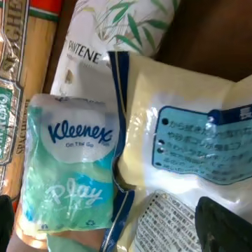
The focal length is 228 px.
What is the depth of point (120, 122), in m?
0.10
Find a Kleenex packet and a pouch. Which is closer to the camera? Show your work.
Kleenex packet: pixel (68, 168), depth: about 10.8 cm
Pouch: pixel (218, 126), depth: about 8.2 cm
Compare the depths: 8.2 < 10.8
Closer: pouch
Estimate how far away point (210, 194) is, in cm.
9.5
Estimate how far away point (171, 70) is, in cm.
9.2
